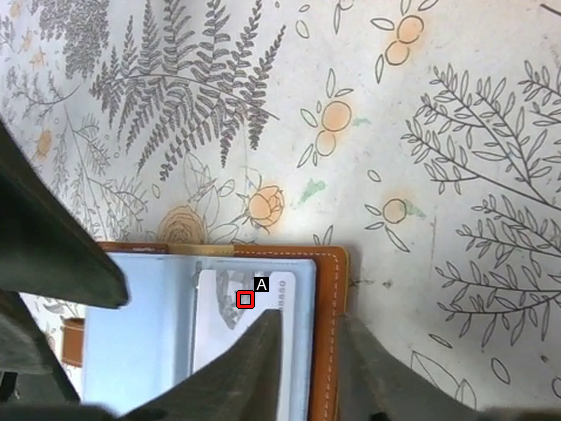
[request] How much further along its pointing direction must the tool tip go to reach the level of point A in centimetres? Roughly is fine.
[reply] 3 cm ahead.
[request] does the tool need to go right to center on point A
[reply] no
